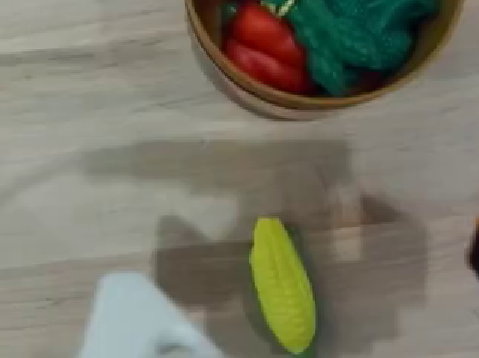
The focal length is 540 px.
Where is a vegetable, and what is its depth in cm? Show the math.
Position in the image: (282, 282)
Edge pixels: (255, 296), (313, 282)
Span in pixels = √((313 − 255)² + (296 − 282)²) = 60 px
Physical span ≈ 3.6 cm
Depth = focal length × physical span / span in pixels = 540 × 3.6 / 60 = 32.4 cm
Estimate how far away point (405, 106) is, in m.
0.361
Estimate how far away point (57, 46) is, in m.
0.351
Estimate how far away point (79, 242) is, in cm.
35.2
